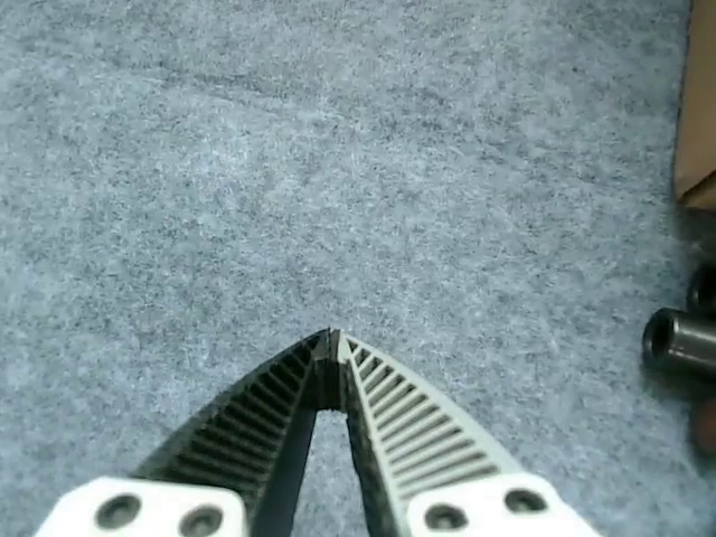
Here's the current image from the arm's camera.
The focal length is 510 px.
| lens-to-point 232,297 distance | 15.3 cm |
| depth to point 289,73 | 16.6 cm |
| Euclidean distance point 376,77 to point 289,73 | 2.9 cm |
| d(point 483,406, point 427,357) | 2.1 cm |
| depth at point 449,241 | 15.5 cm |
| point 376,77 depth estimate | 16.7 cm |
